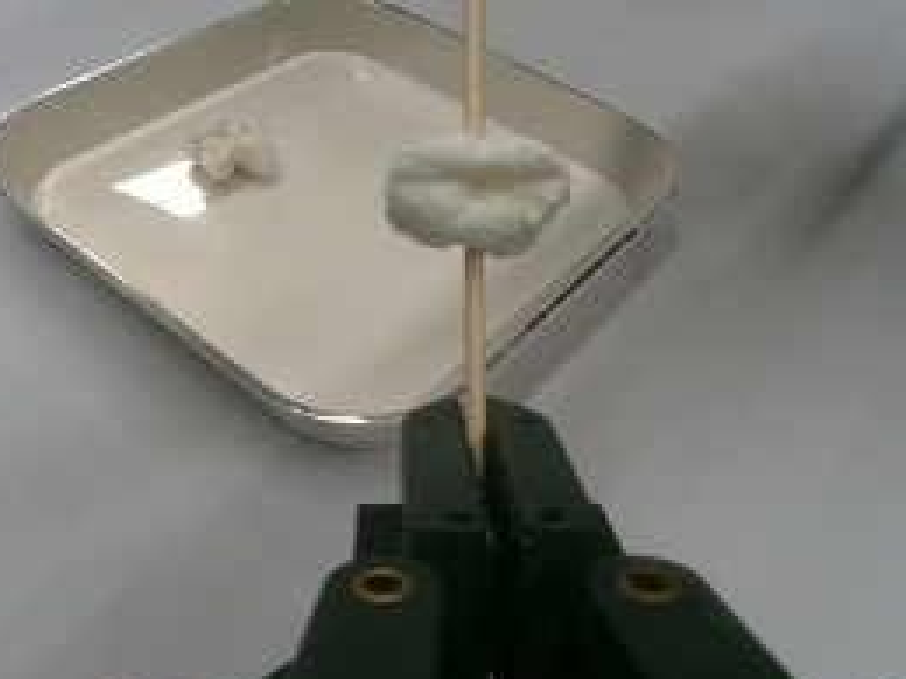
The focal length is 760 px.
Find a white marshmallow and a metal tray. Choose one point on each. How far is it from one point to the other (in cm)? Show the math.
White marshmallow: at (473, 190), depth ≈ 9.9 cm
Metal tray: at (271, 271), depth ≈ 19.8 cm
Offset in the image plane ≈ 4.3 cm
Depth offset = 19.8 - 9.9 = 9.9 cm
Straight-line distance = sqrt(offset in the image plane^2 + depth offset^2) = sqrt(4.3^2 + 9.9^2) = 10.8 cm
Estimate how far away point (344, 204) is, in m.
0.217
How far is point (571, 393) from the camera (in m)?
0.183
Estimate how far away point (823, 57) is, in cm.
30.6
